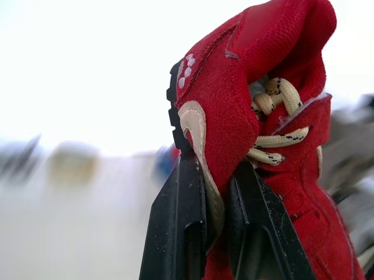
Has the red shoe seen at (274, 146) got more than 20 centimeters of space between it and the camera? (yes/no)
No.

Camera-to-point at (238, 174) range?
7.1 centimeters.

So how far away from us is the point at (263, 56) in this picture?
6.9 centimeters.

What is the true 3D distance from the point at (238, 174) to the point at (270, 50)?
3.8 centimeters.

